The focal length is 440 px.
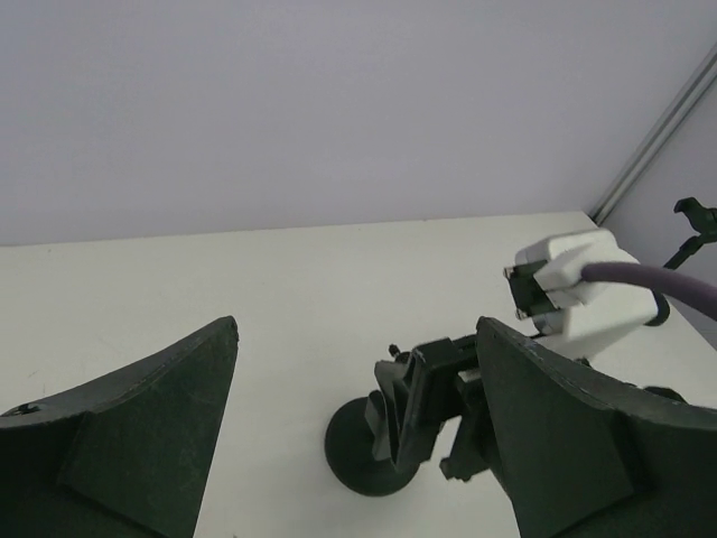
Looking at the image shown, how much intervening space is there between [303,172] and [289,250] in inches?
4.85

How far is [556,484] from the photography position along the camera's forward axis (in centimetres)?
8.9

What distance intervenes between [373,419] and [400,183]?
47.9cm

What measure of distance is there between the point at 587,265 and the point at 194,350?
15.0 centimetres

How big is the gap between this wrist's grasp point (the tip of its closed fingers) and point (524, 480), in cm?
6.8

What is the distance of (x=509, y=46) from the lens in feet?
2.003

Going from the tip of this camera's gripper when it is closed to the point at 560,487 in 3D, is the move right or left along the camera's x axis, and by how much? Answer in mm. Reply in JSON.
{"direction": "right", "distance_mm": 41}

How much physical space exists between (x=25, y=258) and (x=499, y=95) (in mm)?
713

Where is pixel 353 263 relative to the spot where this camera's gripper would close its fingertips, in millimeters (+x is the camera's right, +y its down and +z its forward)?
(-11, -36, 553)

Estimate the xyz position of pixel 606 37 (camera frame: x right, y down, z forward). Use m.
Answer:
(0.367, -0.357, 0.650)

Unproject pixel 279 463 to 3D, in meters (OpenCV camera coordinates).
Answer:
(-0.088, 0.202, 0.471)

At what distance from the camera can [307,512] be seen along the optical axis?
44.5cm

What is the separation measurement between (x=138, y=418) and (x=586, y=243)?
6.86 inches

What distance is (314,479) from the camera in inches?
18.42

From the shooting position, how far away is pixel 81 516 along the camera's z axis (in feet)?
0.230

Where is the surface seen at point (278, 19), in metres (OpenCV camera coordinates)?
(-0.094, -0.291, 0.495)

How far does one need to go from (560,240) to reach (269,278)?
20.18 inches

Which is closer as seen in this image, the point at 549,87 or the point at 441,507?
the point at 441,507

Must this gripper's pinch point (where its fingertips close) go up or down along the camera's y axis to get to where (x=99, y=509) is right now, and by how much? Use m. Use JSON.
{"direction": "down", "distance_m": 0.022}

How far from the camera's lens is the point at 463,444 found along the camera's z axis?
23.2 centimetres

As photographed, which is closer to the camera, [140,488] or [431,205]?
[140,488]

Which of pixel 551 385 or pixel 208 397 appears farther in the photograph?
pixel 208 397

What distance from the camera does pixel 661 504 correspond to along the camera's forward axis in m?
0.061

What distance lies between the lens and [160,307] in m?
0.573

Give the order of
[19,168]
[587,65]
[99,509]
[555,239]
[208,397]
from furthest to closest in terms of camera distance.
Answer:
[587,65] > [19,168] > [555,239] > [208,397] > [99,509]

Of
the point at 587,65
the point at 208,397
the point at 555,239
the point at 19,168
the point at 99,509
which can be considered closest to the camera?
the point at 99,509

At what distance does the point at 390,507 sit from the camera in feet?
1.524
